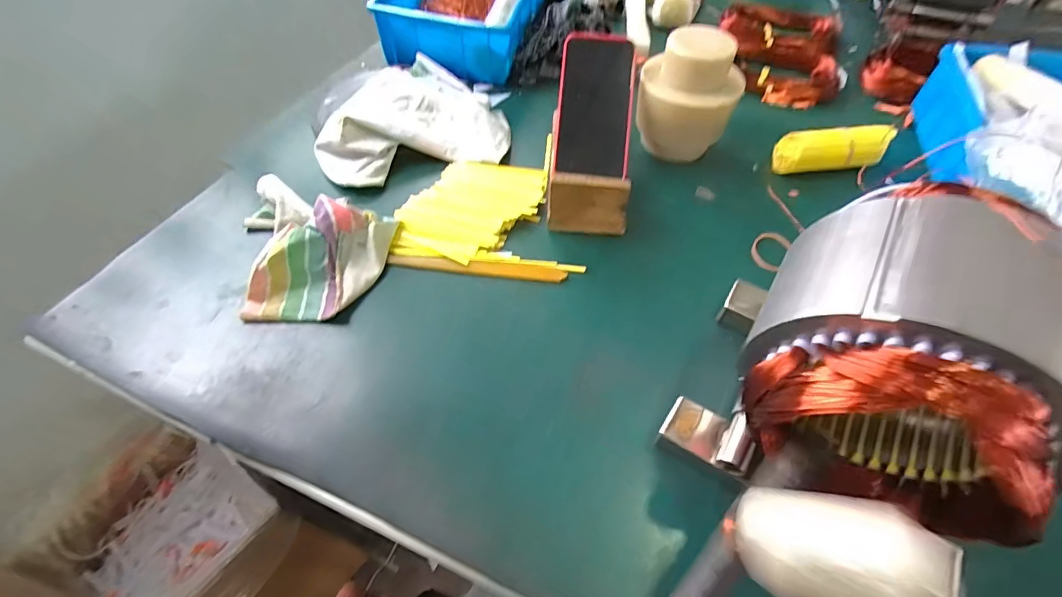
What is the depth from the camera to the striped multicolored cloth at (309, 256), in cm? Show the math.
Opposite edges: (244, 223), (398, 223)
Real span parallel to the image plane ≈ 15.4 cm
Span in the image = 398 - 244 = 154 px
Focal length ≈ 470 px
Depth = focal length * real span / span in the image = 470 * 15.4 / 154 = 47.0 cm
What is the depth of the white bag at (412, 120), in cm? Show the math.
Opposite edges: (314, 155), (506, 117)
Real span parallel to the image plane ≈ 25.0 cm
Span in the image = sqrt((506 - 314)^2 + (155 - 117)^2) = 196 px
Depth = focal length * real span / span in the image = 470 * 25.0 / 196 = 59.9 cm
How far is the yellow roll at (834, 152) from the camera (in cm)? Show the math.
Opposite edges: (772, 152), (891, 142)
Real span parallel to the image plane ≈ 14.3 cm
Span in the image = sqrt((891 - 772)^2 + (152 - 142)^2) = 119 px
Depth = focal length * real span / span in the image = 470 * 14.3 / 119 = 56.5 cm
